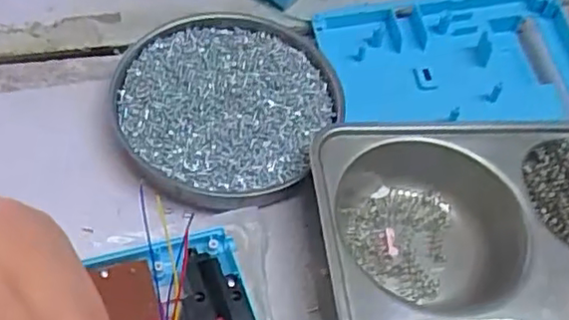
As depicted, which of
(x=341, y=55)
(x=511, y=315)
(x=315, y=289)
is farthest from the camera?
(x=341, y=55)

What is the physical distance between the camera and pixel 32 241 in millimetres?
180

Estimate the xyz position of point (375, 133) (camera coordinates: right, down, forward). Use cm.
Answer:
(4.9, -1.4, 36.4)

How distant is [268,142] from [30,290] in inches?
8.95

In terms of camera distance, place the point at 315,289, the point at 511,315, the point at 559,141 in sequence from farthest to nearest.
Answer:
1. the point at 559,141
2. the point at 315,289
3. the point at 511,315

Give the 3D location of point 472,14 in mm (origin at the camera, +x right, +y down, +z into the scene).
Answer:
(124, -97, 457)

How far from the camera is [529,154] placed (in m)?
0.376

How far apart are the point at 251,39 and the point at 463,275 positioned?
0.194 meters

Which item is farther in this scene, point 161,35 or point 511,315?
point 161,35

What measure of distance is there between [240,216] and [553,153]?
180mm

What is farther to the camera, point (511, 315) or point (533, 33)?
point (533, 33)

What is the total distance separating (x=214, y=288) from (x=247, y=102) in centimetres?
14.8

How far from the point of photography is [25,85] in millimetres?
395

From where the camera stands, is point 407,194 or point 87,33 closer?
point 407,194

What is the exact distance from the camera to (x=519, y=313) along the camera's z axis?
0.310 meters

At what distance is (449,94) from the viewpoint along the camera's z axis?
16.61 inches

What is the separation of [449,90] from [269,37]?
11.8 cm

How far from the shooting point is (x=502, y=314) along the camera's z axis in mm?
311

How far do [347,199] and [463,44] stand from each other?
0.486 feet

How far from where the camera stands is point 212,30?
42.3 cm

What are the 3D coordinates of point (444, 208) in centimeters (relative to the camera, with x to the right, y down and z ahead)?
(8.9, 2.8, 37.6)

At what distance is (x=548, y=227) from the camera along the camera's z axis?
35.2 cm

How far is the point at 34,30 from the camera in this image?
1.354ft
